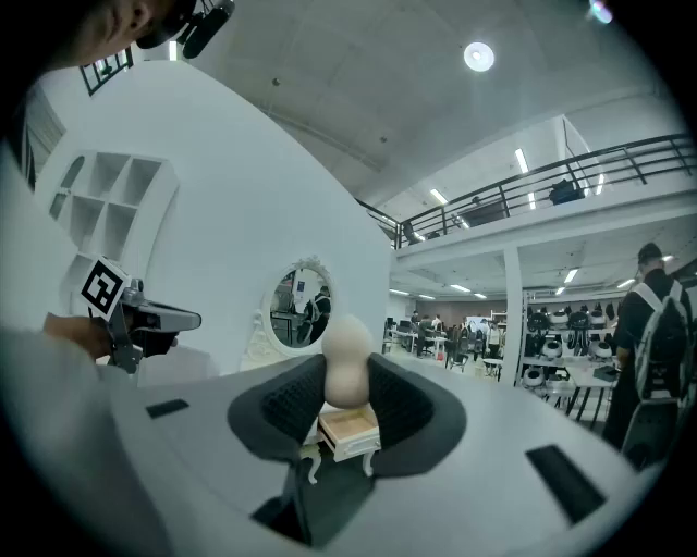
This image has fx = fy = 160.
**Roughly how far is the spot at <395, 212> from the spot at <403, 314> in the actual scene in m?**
3.98

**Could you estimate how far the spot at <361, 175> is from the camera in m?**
4.94

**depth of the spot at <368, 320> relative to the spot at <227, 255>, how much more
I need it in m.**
0.56

